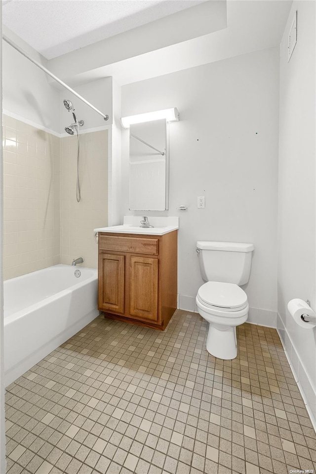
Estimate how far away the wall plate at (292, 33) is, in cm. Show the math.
Endpoints: (296, 11), (288, 62)
Real size ≈ 34.8 cm
Size in pixels = sqrt((296 - 288)^2 + (62 - 11)^2) = 52 px
Focal length ≈ 220 px
Depth = focal length * real size / size in pixels = 220 * 34.8 / 52 = 147.2 cm
